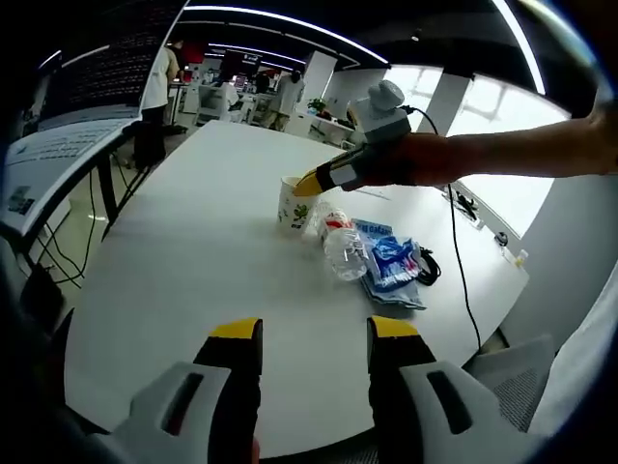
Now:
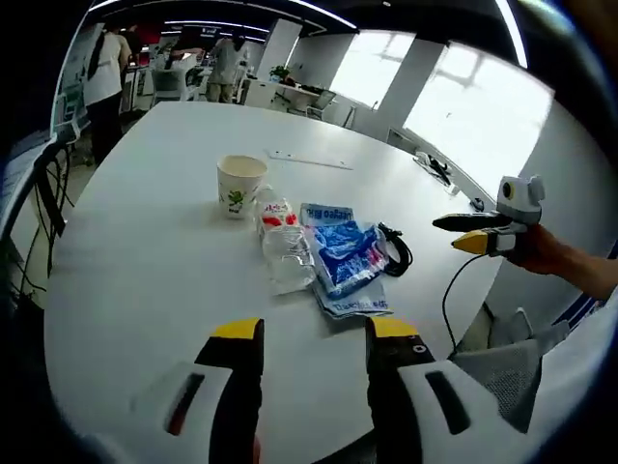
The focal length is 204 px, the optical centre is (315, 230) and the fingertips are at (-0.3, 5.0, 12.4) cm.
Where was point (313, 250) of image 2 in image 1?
[367, 249]
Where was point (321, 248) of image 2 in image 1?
[373, 248]
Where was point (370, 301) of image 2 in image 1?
[407, 297]
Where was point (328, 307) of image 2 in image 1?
[376, 295]
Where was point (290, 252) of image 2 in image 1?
[349, 249]
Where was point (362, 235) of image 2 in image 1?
[401, 246]
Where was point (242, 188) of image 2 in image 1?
[306, 204]
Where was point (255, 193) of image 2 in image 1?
[315, 208]
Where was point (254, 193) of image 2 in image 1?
[314, 209]
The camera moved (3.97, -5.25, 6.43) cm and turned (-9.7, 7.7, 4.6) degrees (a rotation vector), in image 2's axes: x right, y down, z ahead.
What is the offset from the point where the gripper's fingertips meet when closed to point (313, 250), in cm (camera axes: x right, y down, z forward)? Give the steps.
Match in image 1: (367, 249)
Lens distortion: small
Corrected for the turn = (367, 249) rotated by (9.7, -7.7, -4.6) degrees = (339, 211)
Disparity in y = 211 - 250 = -39 px
Pixels from centre = 211 - 230 = -19 px
Depth = (focal length * move down - pixels from centre * move ahead) / disparity = (204 * (-5.25) - (-19) * 6.43) / (-39) = (-1071 - (-122.17)) / (-39) = -948.83 / (-39) = 24.3 cm
Right of the camera = (x - centre x) * depth / focal length = (313 - 315) * 24.3 / 204 = -0.2 cm
Down from the camera = (y - centre y) * depth / focal length = (250 - 230) * 24.3 / 204 = 2.4 cm
From the fingertips = (right, down, depth) - fingertips = (-0.2, 2.4, 24.3) - (-0.3, 5.0, 12.4) = (0.1, -2.6, 11.9) cm
If I closed now, would that point be between the fingertips? no
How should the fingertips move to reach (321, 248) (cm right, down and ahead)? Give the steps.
Match in image 1: (373, 248)
Lens distortion: small
Corrected for the turn = (373, 248) rotated by (9.7, -7.7, -4.6) degrees = (344, 210)
Disparity in y = 210 - 248 = -38 px
Pixels from centre = 210 - 230 = -20 px
Depth = (focal length * move down - pixels from centre * move ahead) / disparity = (204 * (-5.25) - (-20) * 6.43) / (-38) = (-1071 - (-128.6)) / (-38) = -942.4 / (-38) = 24.8 cm
Right of the camera = (x - centre x) * depth / focal length = (321 - 315) * 24.8 / 204 = 0.7 cm
Down from the camera = (y - centre y) * depth / focal length = (248 - 230) * 24.8 / 204 = 2.2 cm
From the fingertips = (right, down, depth) - fingertips = (0.7, 2.2, 24.8) - (-0.3, 5.0, 12.4) = (1.0, -2.8, 12.4) cm
If I closed now, would that point be between the fingertips? no
